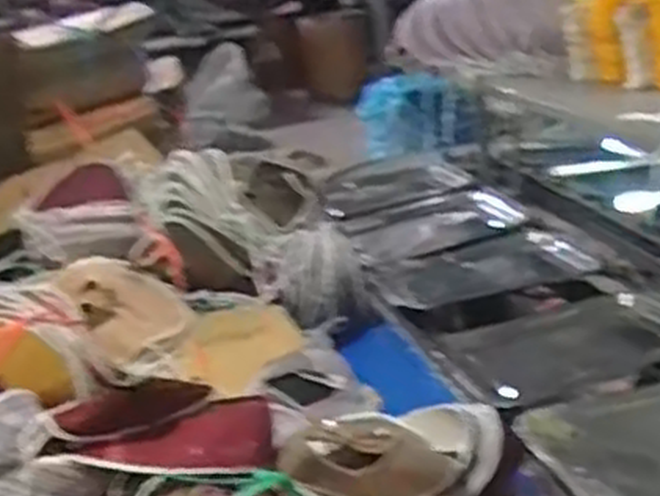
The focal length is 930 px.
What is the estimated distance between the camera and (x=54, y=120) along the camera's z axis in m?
2.107

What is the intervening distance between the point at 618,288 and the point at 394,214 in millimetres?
790

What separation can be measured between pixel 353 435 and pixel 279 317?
0.443m

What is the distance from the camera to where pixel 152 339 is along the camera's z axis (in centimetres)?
124.2

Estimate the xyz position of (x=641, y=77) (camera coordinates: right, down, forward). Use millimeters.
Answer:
(486, -264, 1460)

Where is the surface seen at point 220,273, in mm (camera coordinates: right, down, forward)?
(-174, 43, 1506)

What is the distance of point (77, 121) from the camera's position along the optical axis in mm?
2000

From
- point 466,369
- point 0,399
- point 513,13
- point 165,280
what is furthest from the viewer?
point 513,13

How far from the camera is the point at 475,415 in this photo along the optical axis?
3.137 ft

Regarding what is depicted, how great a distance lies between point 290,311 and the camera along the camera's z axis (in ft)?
4.797

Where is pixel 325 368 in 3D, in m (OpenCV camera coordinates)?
(-0.006, 0.160, 1.236)

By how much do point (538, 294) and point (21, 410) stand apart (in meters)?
0.950

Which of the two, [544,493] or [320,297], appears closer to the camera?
[544,493]

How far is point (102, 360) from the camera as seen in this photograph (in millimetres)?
1199

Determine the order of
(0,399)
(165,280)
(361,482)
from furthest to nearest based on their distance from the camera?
(165,280) → (0,399) → (361,482)

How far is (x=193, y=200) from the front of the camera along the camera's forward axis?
4.652ft

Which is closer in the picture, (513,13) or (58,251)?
(58,251)

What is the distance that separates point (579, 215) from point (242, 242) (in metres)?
1.055

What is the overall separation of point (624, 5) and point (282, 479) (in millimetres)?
926

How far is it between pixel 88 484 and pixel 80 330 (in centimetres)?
28.9

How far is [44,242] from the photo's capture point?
1465mm

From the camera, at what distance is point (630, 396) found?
1.163 m

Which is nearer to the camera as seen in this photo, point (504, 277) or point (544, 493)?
point (544, 493)
